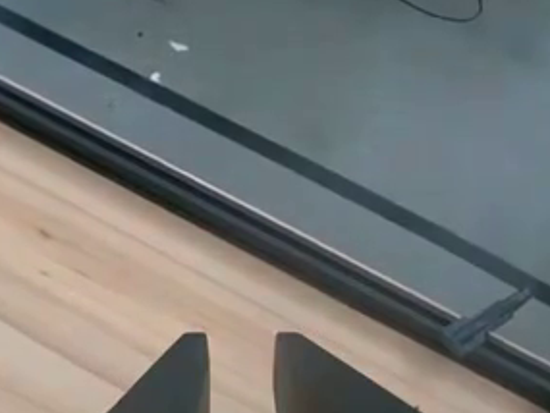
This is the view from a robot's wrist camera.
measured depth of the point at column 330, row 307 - 0.434 m
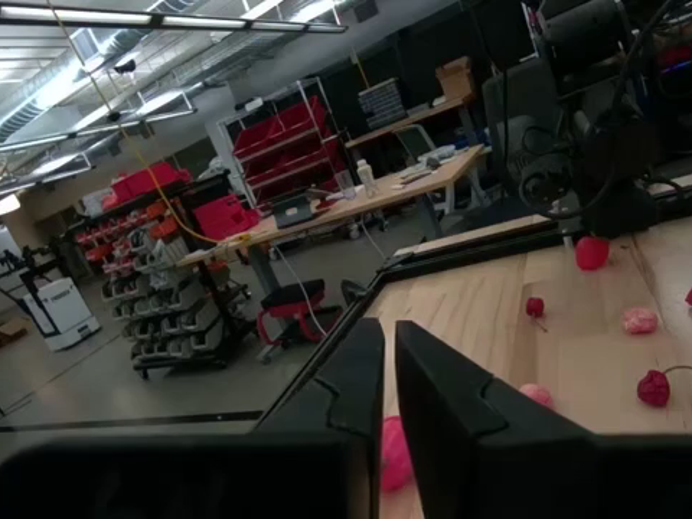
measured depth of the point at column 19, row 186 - 5.248 m
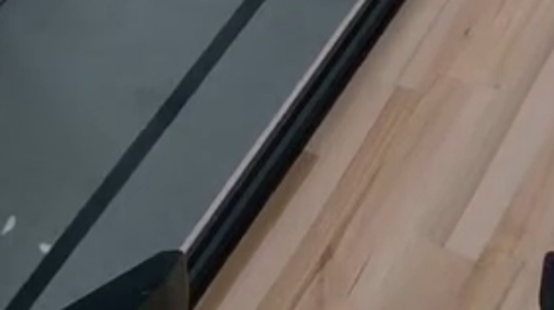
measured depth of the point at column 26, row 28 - 2.369 m
